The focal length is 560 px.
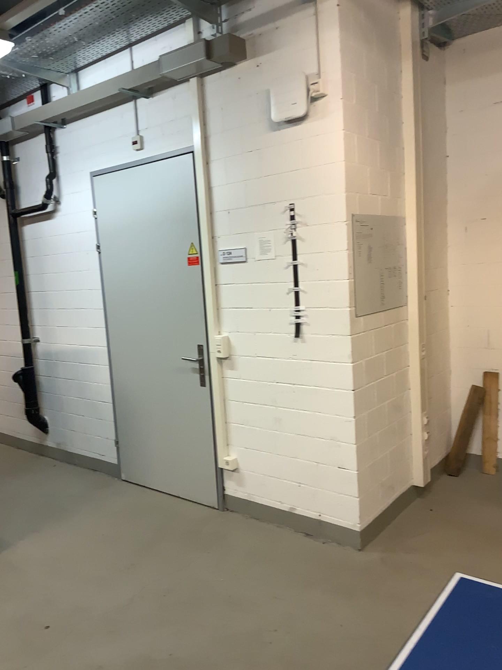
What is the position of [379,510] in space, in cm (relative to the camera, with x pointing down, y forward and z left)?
(107, 327, -76)

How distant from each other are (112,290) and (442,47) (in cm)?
283

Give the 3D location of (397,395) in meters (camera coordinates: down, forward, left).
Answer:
(0.41, 3.36, -0.89)

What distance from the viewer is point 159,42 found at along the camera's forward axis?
346 cm

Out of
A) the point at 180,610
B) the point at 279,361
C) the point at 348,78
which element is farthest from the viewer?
the point at 279,361

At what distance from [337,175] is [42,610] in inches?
102

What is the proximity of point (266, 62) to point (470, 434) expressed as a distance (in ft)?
9.48

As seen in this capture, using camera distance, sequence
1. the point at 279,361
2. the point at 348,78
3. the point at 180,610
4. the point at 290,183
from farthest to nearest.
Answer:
the point at 279,361 → the point at 290,183 → the point at 348,78 → the point at 180,610

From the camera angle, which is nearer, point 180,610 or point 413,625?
point 413,625

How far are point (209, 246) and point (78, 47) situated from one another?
1520 millimetres

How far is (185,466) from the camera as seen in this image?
384 centimetres

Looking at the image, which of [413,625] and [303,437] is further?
[303,437]

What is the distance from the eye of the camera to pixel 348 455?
9.84 feet

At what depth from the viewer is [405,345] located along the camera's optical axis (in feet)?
11.0

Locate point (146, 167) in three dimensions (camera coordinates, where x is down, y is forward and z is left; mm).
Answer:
(-1074, 3730, 694)

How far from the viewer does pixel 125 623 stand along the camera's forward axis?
253 cm

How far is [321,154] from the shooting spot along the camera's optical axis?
290 cm

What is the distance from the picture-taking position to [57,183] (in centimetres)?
444

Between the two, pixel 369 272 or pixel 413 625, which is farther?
pixel 369 272

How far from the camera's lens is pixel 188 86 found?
11.2 ft

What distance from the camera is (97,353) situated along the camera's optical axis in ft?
14.2

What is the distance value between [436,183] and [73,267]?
2.78 m

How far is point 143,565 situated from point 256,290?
1.65 m
